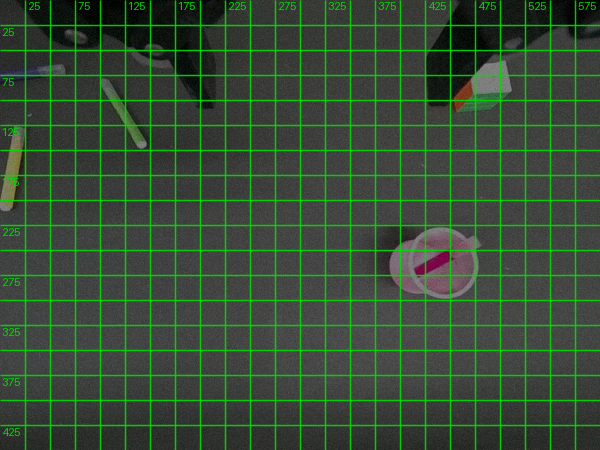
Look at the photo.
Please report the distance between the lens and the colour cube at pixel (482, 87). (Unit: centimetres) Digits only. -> 55.0
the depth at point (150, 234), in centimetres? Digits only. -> 54.5
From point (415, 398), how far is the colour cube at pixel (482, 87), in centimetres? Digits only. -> 47.4
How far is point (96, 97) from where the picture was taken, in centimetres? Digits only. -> 58.0
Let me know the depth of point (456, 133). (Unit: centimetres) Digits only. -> 59.5
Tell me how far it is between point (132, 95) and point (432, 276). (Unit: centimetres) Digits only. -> 54.8
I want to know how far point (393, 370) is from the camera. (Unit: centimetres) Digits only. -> 52.5
